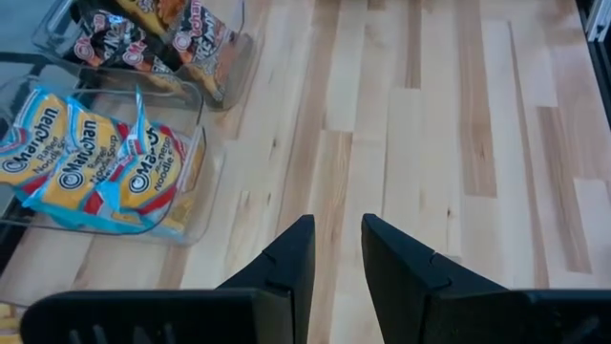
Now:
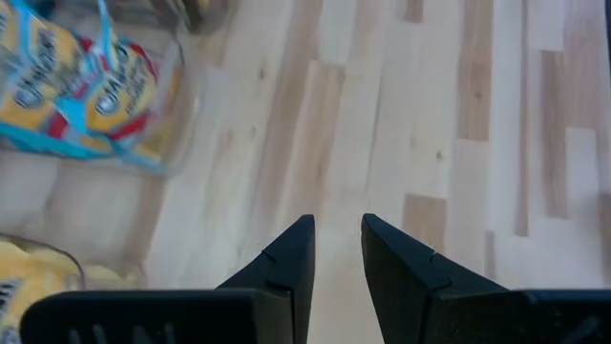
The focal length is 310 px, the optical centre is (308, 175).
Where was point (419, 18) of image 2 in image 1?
[418, 85]
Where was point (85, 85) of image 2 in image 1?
[120, 167]
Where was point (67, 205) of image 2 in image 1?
[96, 276]
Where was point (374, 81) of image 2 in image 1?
[380, 145]
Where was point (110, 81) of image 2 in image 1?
[142, 162]
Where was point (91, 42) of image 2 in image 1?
[126, 127]
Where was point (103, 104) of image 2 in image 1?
[135, 183]
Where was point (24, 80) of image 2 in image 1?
[69, 165]
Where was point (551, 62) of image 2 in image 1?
[548, 117]
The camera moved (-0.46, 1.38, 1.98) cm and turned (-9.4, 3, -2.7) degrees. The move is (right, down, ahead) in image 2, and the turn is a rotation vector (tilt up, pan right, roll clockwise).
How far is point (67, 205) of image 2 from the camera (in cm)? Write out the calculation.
Match in image 1: (96, 276)
Lens distortion: small
Without the rotation = (96, 276) rotated by (9.4, -3, 2.7) degrees = (76, 215)
Disparity in y = 215 - 205 = 10 px
Pixels from centre = 215 - 175 = 40 px
Depth = (focal length · move down - pixels from centre · move ahead) / disparity = (310 · 1.38 - 40 · 1.98) / 10 = (427.8 - 79.2) / 10 = 348.6 / 10 = 34.9 cm
